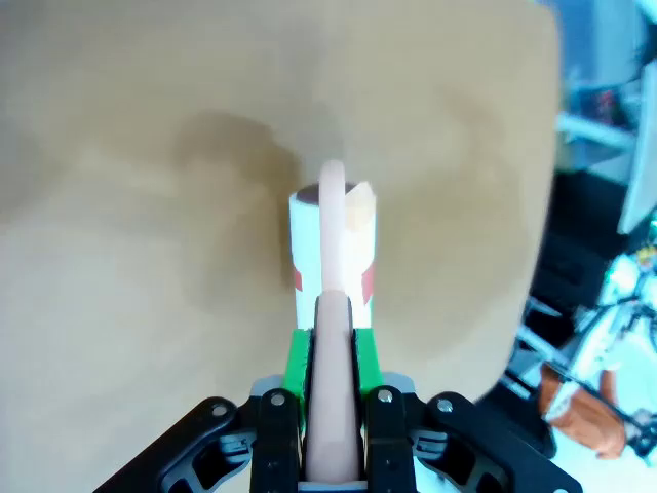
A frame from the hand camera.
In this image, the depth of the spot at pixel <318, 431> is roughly 0.10 meters.
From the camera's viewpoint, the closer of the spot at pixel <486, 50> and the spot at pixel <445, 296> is the spot at pixel <486, 50>.
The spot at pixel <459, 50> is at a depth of 0.27 meters.
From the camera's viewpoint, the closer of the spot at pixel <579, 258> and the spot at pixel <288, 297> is the spot at pixel <288, 297>.
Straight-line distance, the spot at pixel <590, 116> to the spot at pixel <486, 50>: 1.32 meters.
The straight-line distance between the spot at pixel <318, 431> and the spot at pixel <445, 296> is 0.32 meters.
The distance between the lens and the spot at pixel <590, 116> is 1.16 meters.
